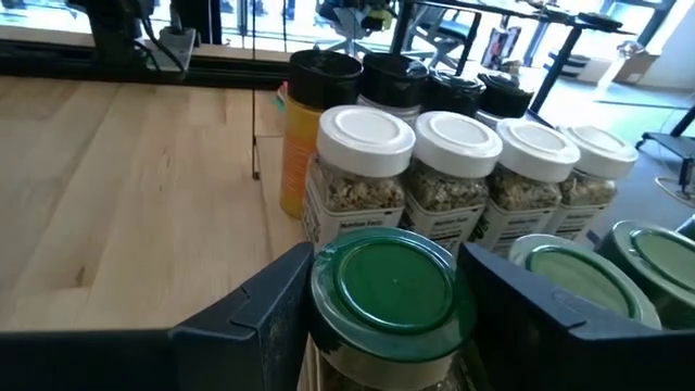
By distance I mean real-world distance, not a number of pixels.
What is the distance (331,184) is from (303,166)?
0.076 m

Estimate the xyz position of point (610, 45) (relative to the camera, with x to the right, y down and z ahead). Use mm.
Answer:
(2563, -1521, 3491)

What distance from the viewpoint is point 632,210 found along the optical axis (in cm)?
199.4

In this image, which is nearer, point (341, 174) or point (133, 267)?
point (341, 174)

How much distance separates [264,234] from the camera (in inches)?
11.96

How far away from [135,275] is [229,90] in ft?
1.091

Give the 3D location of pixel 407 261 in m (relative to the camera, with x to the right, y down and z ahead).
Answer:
(0.014, 0.017, 0.095)

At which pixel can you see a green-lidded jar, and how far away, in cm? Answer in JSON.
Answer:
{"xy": [382, 285], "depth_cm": 8.9}

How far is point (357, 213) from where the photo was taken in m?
0.165

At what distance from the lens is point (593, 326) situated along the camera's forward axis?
0.193 feet

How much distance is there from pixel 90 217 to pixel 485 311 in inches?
12.42

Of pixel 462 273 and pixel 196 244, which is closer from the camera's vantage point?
pixel 462 273

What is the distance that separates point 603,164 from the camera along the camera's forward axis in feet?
0.614

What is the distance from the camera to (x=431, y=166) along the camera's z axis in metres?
0.166

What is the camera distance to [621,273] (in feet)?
0.365

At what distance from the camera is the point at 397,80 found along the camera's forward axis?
8.54 inches

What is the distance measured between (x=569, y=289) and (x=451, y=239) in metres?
0.095

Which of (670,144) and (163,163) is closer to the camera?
(163,163)
